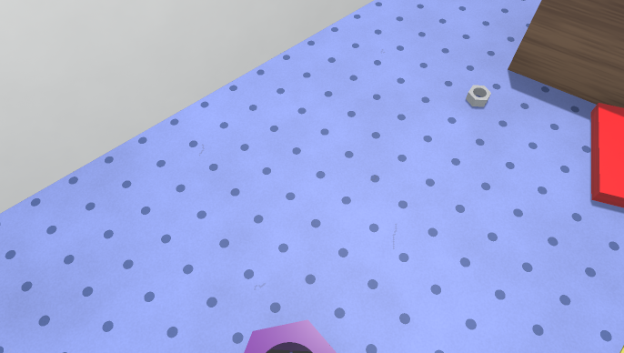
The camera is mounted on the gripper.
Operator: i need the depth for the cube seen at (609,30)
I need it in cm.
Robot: about 18.7 centimeters
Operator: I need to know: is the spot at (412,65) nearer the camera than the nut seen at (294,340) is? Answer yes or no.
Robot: no
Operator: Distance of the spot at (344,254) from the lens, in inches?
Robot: about 6.9 inches
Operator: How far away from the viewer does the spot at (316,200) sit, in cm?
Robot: about 18.8 centimeters
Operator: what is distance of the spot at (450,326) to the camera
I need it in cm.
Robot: about 15.9 centimeters
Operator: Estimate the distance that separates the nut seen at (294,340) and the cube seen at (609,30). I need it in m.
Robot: about 0.182 meters
